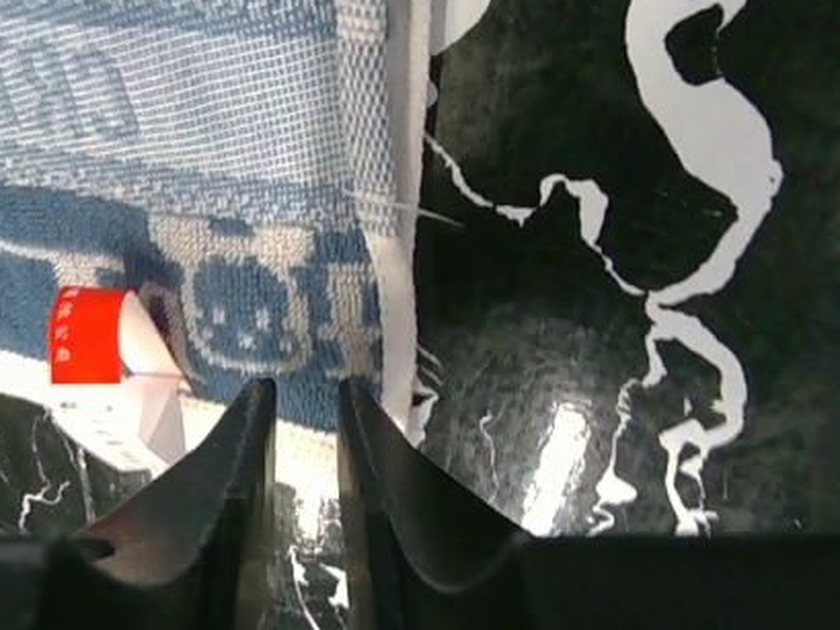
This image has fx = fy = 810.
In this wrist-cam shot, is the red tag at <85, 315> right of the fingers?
no
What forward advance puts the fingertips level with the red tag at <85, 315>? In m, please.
The red tag at <85, 315>: 0.007 m.
